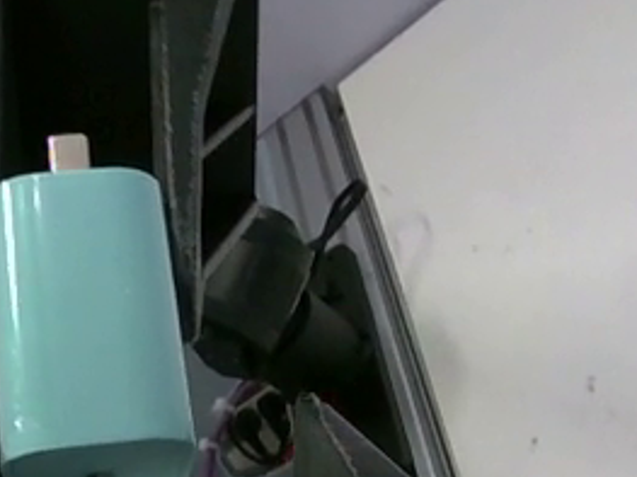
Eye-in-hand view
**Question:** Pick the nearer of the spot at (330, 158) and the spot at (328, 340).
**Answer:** spot at (328, 340)

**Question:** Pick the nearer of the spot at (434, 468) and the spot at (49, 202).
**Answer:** spot at (49, 202)

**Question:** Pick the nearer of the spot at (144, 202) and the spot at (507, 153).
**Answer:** spot at (144, 202)

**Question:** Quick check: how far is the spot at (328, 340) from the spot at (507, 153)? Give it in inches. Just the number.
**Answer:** 7.0

